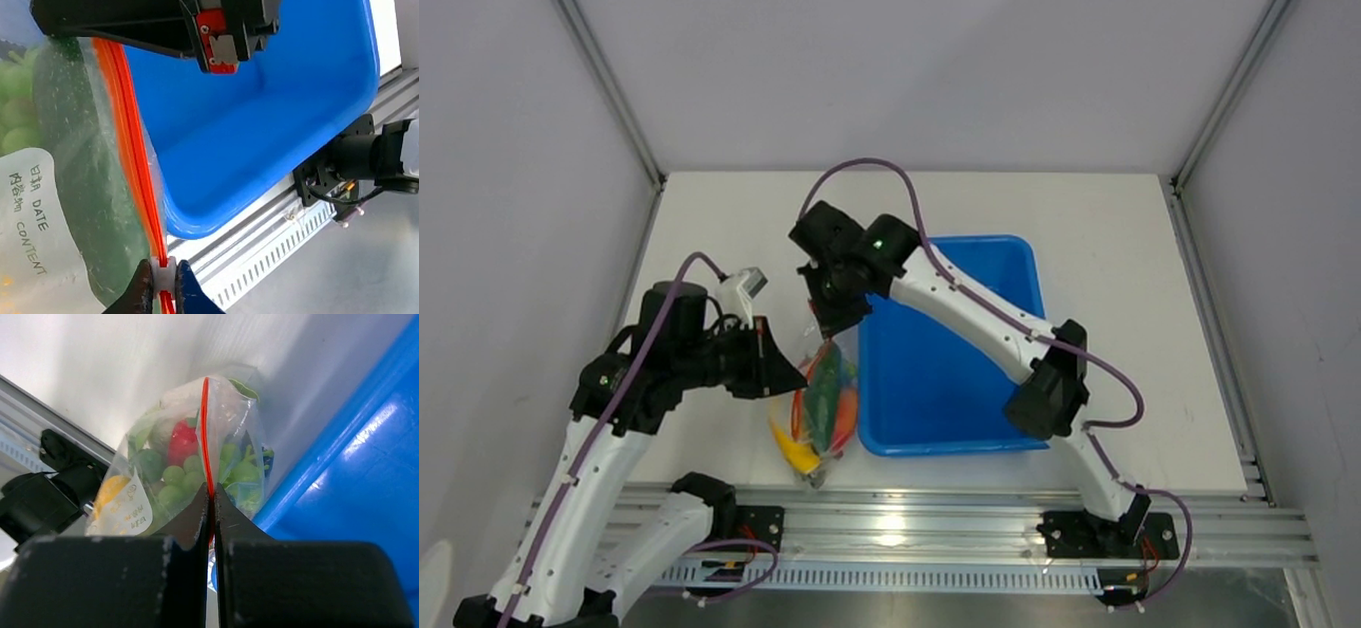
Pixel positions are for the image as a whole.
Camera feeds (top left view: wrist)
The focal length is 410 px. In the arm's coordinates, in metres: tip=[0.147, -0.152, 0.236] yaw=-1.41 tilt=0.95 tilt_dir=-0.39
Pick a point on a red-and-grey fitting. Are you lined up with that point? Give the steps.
Red-and-grey fitting: at (214, 39)
Spot straight below the gripper: (3, 215)
Offset right in the image ≈ 0.004 m
Offset up in the image ≈ 0.074 m
Image right, in the arm's axes = (cos(yaw), sin(yaw)) = (cos(-1.41), sin(-1.41)) = (0.160, -0.987)
Image up, in the arm's axes = (-sin(yaw), cos(yaw)) = (0.987, 0.160)
Move = offset right · image right + offset up · image up = 0.004 · (0.160, -0.987) + 0.074 · (0.987, 0.160) = (0.074, 0.008) m
New position = tip + move = (0.147, -0.152) + (0.074, 0.008) = (0.221, -0.144) m
Length of the move = √(0.074² + 0.008²) = 0.074 m
Lined up (within 0.02 m)? 0.074 ≥ 0.02, so no
